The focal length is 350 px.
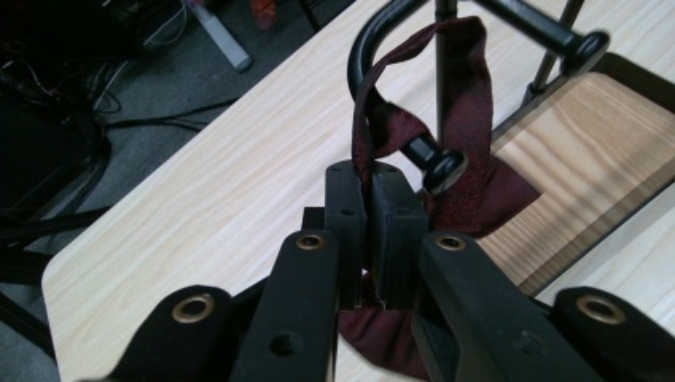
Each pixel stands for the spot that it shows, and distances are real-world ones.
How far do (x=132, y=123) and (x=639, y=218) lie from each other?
1.577 metres

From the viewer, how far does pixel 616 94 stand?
0.251 metres

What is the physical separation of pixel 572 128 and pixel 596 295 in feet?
0.782

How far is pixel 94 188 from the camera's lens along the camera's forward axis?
1.318 m

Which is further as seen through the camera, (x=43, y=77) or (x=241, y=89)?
(x=43, y=77)

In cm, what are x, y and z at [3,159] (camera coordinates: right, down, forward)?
(-109.2, -10.3, 112.4)

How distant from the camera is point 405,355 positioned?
0.238m

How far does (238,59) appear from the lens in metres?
1.286

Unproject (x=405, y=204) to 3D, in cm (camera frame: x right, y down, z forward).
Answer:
(1.7, 0.3, 8.7)

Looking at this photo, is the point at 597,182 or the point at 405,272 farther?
the point at 597,182

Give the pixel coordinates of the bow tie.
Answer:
[478,191]

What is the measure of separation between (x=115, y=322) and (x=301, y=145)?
0.242 m

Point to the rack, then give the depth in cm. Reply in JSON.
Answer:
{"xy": [365, 51], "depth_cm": 9.6}

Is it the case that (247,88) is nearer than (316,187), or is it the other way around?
(316,187)

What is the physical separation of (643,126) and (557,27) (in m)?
0.216

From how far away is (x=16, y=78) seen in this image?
1.340 m

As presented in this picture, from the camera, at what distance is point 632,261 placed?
8.71 inches

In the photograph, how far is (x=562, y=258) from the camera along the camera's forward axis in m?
0.225

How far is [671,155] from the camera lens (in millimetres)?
228
